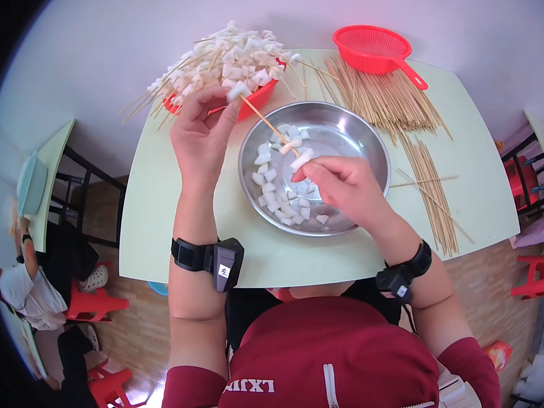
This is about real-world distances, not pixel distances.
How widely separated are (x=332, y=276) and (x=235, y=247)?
0.534 ft

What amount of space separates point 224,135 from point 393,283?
26.0 cm

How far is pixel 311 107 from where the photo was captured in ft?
1.155

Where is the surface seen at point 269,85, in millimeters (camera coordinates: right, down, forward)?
(-9, -202, 319)

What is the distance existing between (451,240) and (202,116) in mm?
462

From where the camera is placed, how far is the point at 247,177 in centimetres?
33.5

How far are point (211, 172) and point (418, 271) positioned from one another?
0.959 ft

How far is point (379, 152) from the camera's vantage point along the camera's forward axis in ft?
1.030

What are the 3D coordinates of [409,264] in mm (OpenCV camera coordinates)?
(180, 83, 227)

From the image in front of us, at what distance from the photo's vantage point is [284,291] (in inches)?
36.31

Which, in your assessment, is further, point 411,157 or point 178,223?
point 411,157

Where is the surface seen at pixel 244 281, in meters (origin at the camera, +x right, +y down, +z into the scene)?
(-0.045, 0.121, 0.312)

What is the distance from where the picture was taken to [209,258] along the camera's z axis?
0.812ft

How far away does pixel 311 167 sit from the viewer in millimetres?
223

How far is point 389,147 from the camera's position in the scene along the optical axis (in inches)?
14.03

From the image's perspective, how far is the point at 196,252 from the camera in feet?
0.791

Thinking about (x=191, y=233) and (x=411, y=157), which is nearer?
(x=191, y=233)

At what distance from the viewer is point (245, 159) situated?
33.6 cm

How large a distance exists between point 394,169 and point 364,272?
198mm

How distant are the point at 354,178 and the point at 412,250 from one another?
12.5 cm
